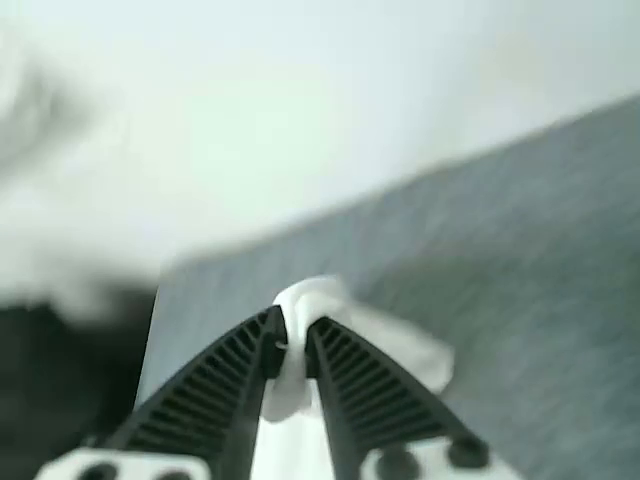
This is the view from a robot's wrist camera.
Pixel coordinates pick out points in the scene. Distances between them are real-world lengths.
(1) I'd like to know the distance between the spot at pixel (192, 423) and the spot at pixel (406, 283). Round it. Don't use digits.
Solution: thirteen inches
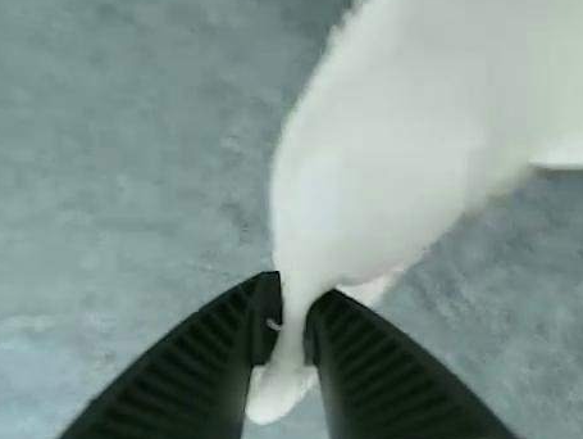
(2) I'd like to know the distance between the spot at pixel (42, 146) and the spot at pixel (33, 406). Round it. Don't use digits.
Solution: five inches
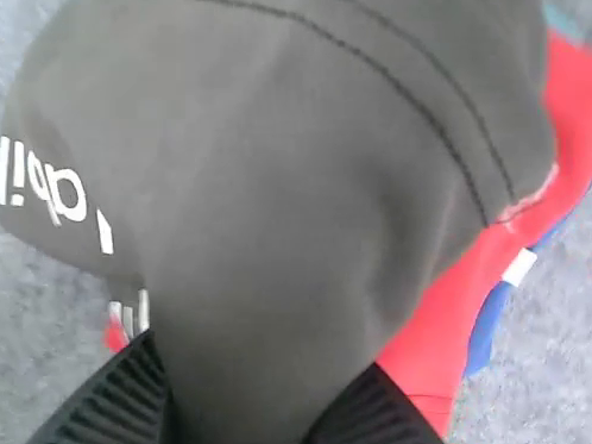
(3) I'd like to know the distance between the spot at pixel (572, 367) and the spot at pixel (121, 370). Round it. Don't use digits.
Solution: eleven inches
